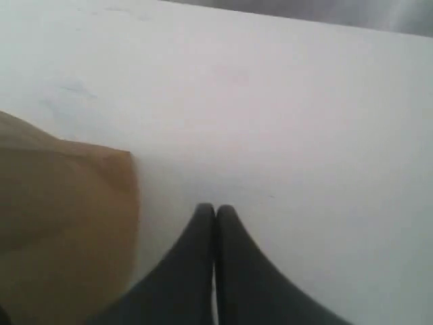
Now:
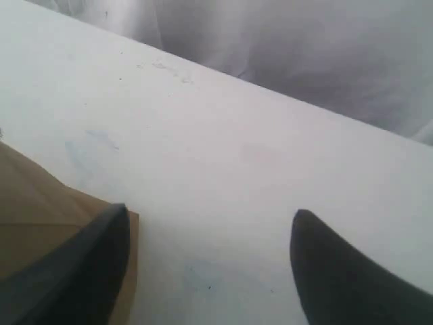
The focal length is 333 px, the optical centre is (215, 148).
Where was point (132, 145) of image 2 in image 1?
[109, 90]
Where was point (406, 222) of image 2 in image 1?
[387, 110]
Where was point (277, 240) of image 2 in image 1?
[264, 150]
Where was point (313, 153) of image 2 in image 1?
[288, 63]
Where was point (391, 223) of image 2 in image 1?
[371, 113]
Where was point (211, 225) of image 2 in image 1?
[199, 149]
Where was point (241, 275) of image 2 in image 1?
[235, 187]
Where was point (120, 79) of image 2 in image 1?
[85, 29]
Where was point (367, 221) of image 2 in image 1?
[348, 117]
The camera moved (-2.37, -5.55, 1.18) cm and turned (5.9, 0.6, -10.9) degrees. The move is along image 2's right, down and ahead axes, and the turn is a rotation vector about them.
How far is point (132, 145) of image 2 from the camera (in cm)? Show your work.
Match in image 1: (109, 90)
Lens distortion: small
With the camera's turn undone = (109, 90) rotated by (-5.9, -0.6, 10.9) degrees = (116, 106)
Disparity in y = 106 − 145 = -39 px
Pixels from centre = 106 − 148 = -42 px
Depth = (focal length × move down − pixels from centre × move ahead) ÷ disparity = (333 × (-5.55) − (-42) × 1.18) ÷ (-39) = (-1848.15 − (-49.56)) ÷ (-39) = -1798.59 ÷ (-39) = 46.1 cm
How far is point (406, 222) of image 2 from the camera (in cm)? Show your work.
Match in image 1: (387, 110)
Lens distortion: small
With the camera's turn undone = (387, 110) rotated by (-5.9, -0.6, 10.9) degrees = (383, 177)
Disparity in y = 177 − 222 = -45 px
Pixels from centre = 177 − 148 = 29 px
Depth = (focal length × move down − pixels from centre × move ahead) ÷ disparity = (333 × (-5.55) − 29 × 1.18) ÷ (-45) = (-1848.15 − 34.22) ÷ (-45) = -1882.37 ÷ (-45) = 41.8 cm
